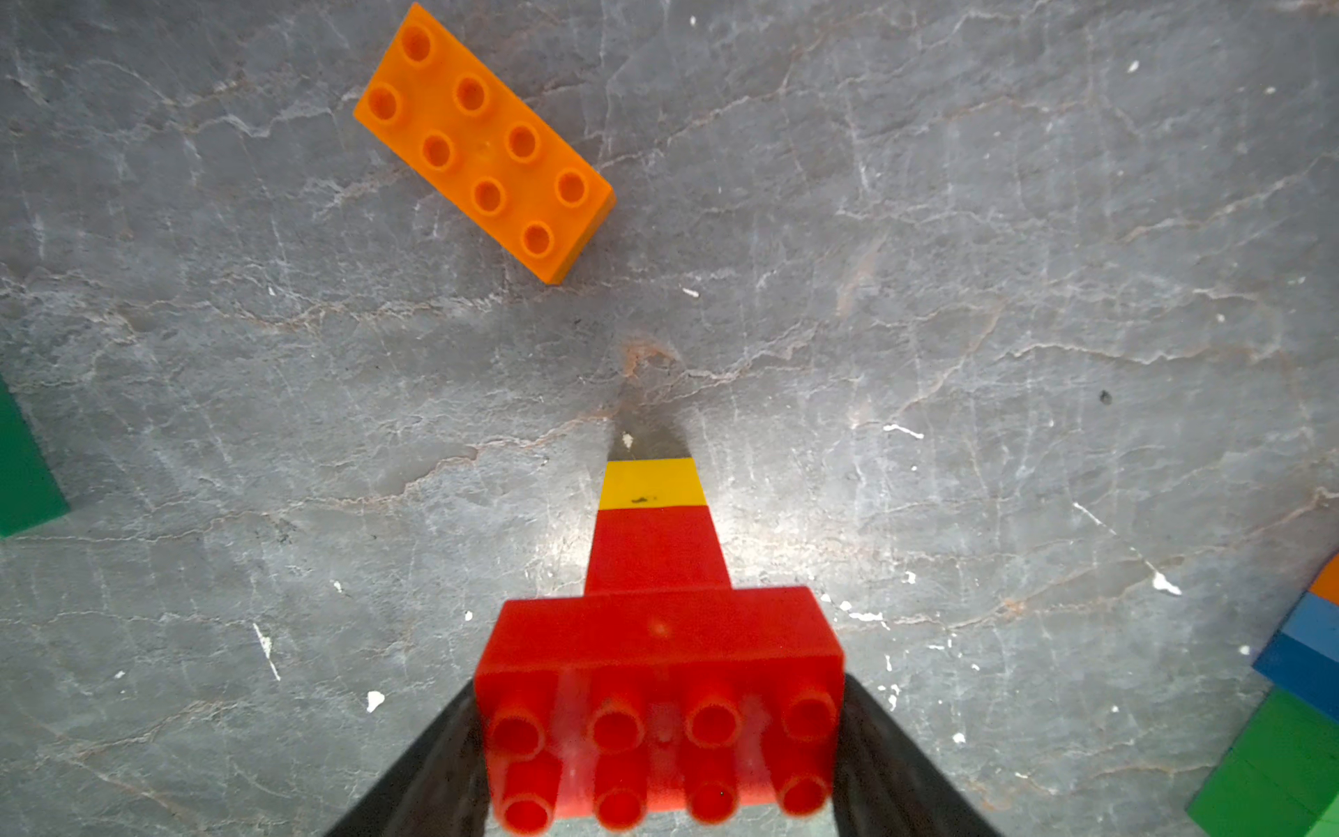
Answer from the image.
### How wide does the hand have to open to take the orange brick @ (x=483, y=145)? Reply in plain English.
About 32 mm, judging by the image.

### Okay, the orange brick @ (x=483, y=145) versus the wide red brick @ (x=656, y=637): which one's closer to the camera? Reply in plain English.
Pretty sure it's the wide red brick.

